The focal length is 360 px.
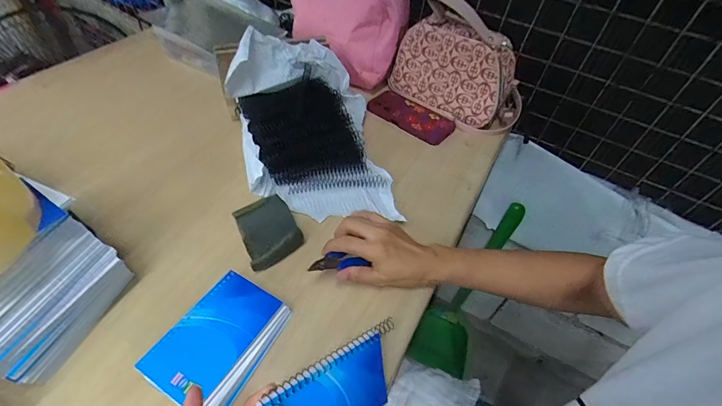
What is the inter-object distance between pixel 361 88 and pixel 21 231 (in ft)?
1.990

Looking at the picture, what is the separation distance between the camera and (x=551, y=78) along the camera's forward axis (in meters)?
0.766

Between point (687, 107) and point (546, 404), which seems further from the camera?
point (546, 404)

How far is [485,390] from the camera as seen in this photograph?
136.0 centimetres

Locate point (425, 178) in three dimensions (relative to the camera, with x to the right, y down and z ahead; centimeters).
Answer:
(11.0, -4.1, 61.9)

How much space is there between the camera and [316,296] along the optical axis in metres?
0.450

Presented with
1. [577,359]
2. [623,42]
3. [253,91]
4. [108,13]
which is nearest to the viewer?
[253,91]

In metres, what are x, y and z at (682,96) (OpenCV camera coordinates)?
(0.599, -0.199, 0.679)

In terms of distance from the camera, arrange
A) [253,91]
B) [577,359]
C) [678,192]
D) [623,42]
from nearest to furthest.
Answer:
[253,91]
[623,42]
[678,192]
[577,359]

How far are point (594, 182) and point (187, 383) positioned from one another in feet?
2.896

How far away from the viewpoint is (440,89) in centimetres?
71.4

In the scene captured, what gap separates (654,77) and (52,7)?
2.422 metres

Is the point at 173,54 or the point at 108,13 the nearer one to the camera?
the point at 173,54

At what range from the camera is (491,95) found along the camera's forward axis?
0.669m

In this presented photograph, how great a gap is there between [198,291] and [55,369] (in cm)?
14.7

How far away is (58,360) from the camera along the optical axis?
0.367 m

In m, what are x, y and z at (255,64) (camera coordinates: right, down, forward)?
(-0.172, -0.226, 0.594)

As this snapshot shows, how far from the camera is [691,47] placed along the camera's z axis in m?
0.647

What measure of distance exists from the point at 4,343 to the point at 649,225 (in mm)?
1015

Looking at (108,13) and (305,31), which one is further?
(108,13)

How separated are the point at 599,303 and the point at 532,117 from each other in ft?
1.745

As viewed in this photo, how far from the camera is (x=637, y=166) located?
0.796 meters

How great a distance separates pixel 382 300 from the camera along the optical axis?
1.500ft
